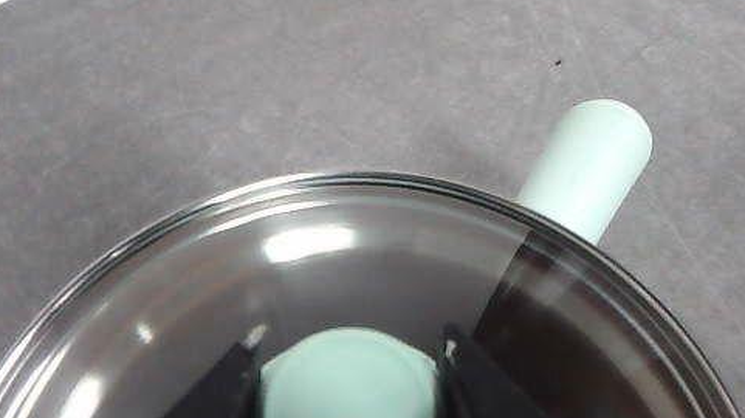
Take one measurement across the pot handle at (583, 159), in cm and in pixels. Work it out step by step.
True span: about 3.2 cm
Endpoints: (550, 140), (631, 187)
Span in the image = sqrt((631 - 550)^2 + (187 - 140)^2) = 94 px
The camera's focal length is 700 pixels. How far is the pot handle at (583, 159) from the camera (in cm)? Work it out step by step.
Distance from the camera = focal length * true span / span in the image = 700 * 3.2 / 94 = 23.8 cm
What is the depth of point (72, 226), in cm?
35.1
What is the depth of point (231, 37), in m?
0.436
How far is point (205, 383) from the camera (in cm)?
11.0
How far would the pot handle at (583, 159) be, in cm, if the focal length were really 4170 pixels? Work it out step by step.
Distance from the camera = focal length * true span / span in the image = 4170 * 3.2 / 94 = 142.0 cm
